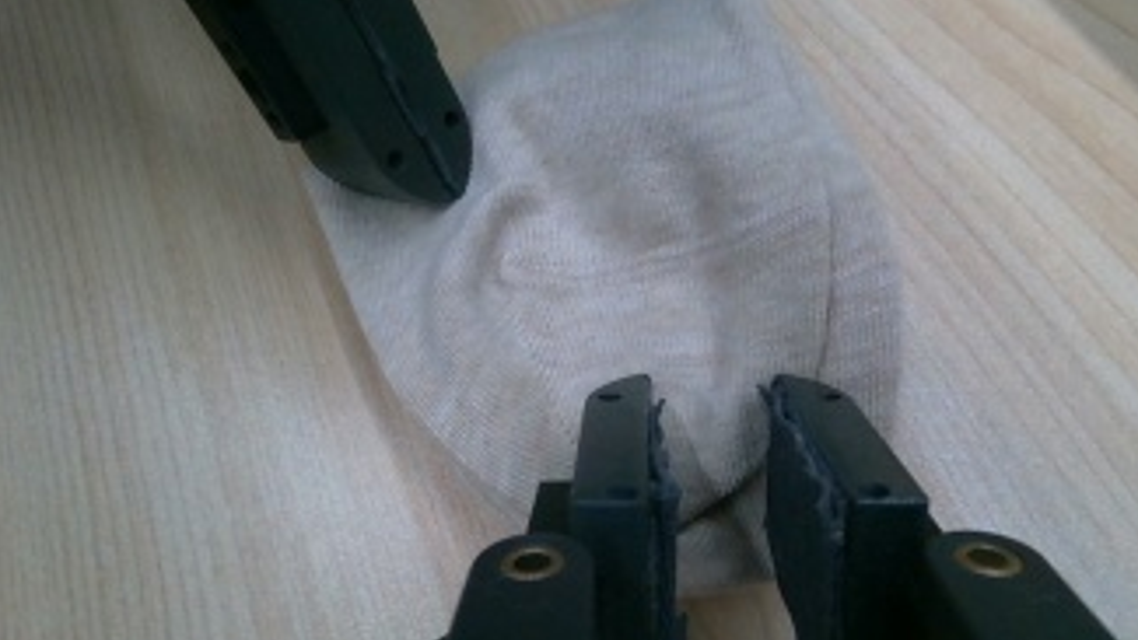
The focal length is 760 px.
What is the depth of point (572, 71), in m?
0.117
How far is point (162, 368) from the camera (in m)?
0.131
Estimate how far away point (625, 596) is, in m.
0.070
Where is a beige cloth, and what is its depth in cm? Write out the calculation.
Location: (660, 246)
Opposite edges: (436, 431), (864, 172)
Size in the image = √((864 - 436)² + (431 - 172)²) = 500 px
Real size ≈ 6.8 cm
Depth = focal length × real size / size in the image = 760 × 6.8 / 500 = 10.3 cm
